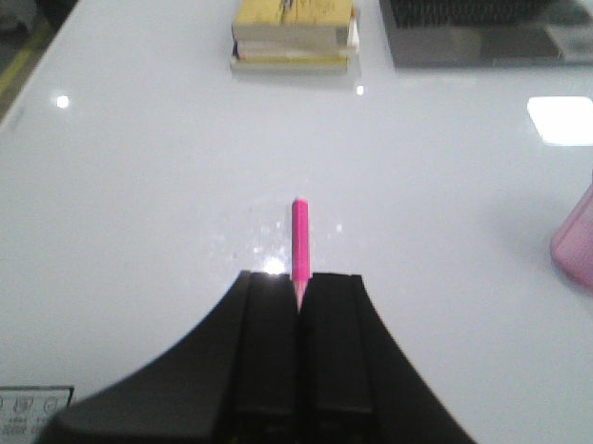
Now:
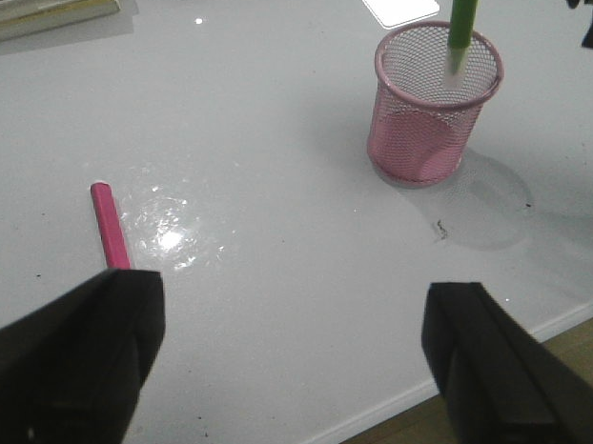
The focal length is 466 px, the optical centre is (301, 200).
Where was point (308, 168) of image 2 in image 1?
[485, 244]
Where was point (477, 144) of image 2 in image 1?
out of view
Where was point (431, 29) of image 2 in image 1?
out of view
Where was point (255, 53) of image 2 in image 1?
[455, 134]
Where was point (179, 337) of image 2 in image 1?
hidden
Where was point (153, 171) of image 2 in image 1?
[344, 204]
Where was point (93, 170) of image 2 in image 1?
[298, 187]
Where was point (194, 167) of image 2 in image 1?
[380, 211]
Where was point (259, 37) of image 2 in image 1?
[462, 122]
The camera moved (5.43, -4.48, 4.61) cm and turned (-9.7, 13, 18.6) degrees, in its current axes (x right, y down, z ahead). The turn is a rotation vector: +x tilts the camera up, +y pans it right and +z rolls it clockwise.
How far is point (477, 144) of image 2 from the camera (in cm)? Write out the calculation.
In image 1: out of view, so can't triangulate
Depth by eye ≈ 41.3 cm
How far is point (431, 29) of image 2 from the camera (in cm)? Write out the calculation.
In image 1: out of view, so can't triangulate
Depth by eye ≈ 34.9 cm
